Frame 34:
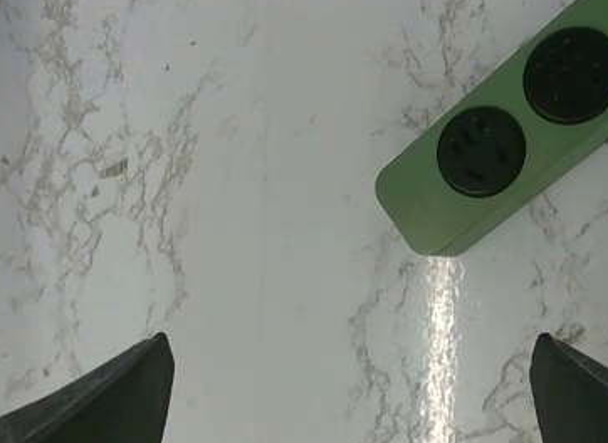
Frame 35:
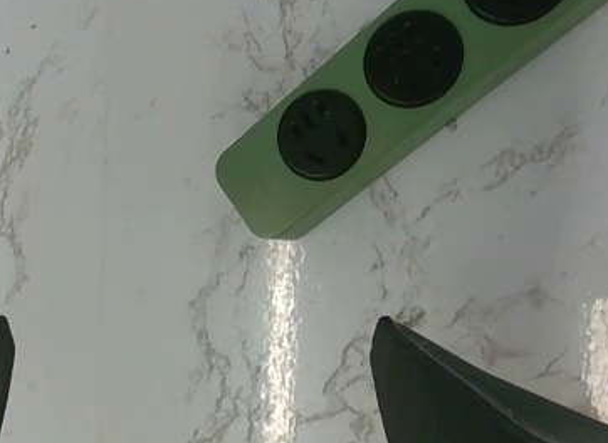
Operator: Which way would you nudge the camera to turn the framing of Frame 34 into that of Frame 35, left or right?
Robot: Right
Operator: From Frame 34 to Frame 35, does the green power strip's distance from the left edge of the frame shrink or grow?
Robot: Shrink
